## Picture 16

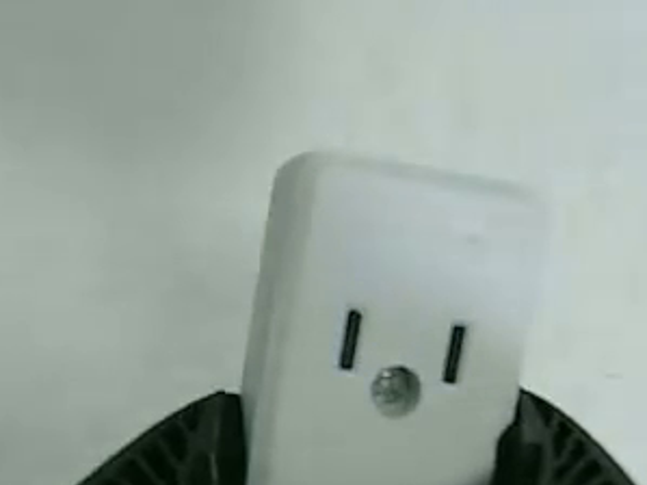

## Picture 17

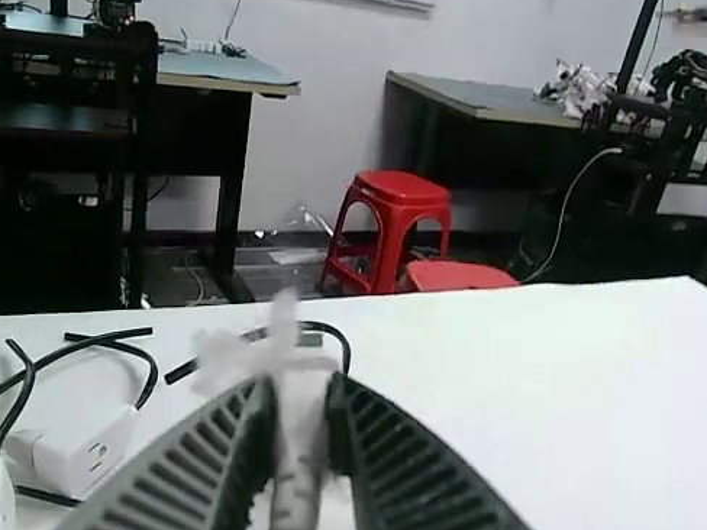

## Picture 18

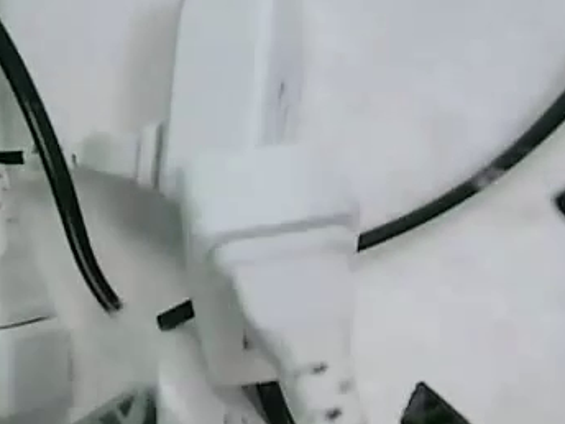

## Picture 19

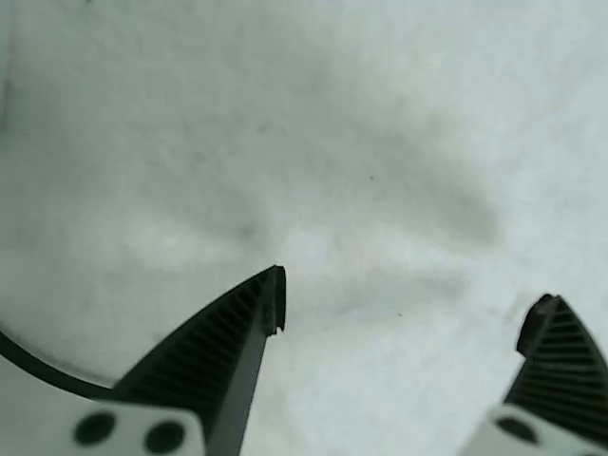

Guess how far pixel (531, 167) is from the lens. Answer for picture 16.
18.3 cm
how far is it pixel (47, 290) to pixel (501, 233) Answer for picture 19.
14.9 cm
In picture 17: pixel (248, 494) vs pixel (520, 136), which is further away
pixel (520, 136)
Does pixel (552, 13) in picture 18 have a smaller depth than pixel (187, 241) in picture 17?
yes
